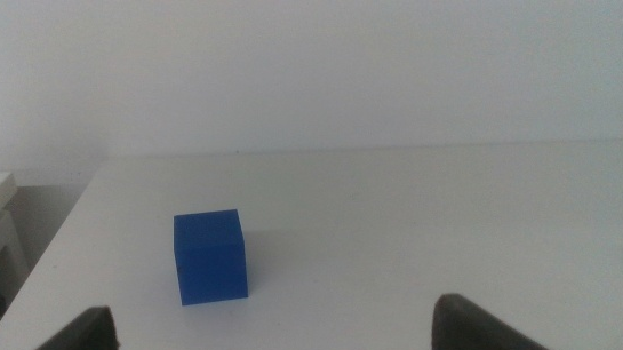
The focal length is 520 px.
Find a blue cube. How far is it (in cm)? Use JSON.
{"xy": [208, 232], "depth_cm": 37.3}
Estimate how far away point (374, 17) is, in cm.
56.0
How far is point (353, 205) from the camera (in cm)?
51.2
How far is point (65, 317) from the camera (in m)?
0.380
